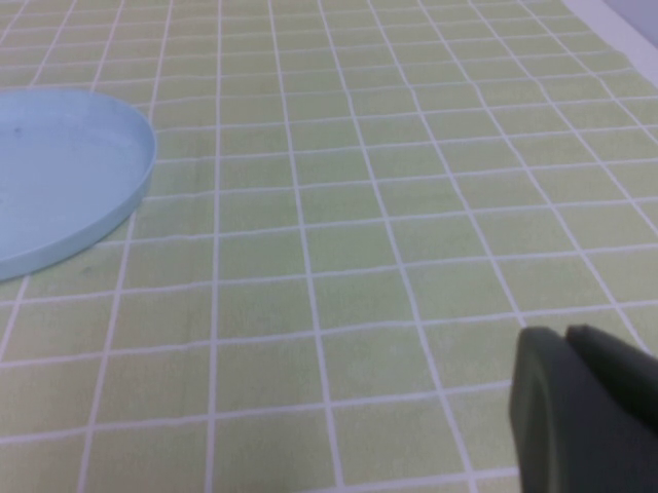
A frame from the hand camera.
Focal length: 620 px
1. Do you see a blue plate anywhere?
yes
2. Which object has the greater depth, the spot at pixel 585,320 or the spot at pixel 472,89?
spot at pixel 472,89
